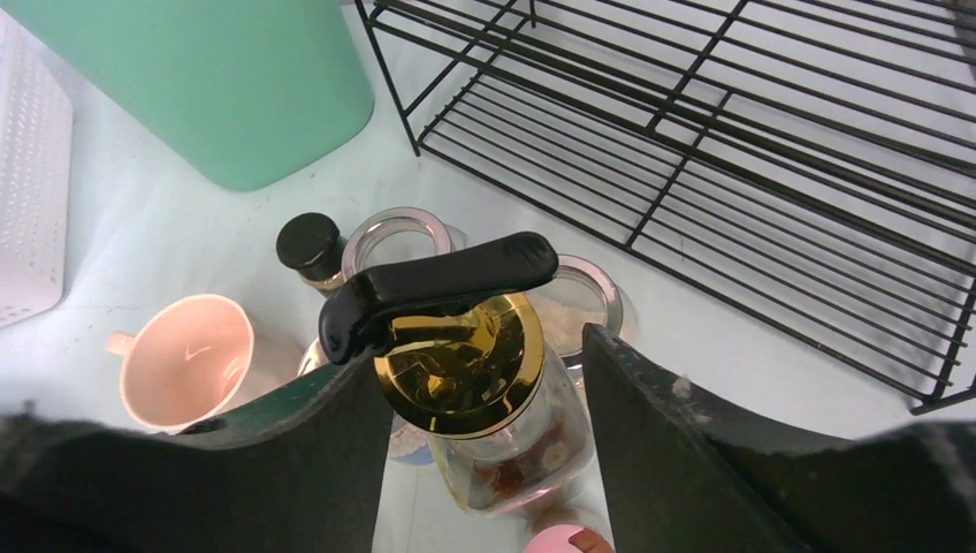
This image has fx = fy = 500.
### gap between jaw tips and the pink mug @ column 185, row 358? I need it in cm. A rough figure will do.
29 cm

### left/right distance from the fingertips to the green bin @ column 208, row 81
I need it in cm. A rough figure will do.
left by 20 cm

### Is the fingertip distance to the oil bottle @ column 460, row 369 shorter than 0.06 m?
yes

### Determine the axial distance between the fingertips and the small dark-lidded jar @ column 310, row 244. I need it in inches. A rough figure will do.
5 in

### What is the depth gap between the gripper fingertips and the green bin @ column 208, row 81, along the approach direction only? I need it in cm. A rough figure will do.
25 cm

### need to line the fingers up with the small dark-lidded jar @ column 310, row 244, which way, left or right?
left

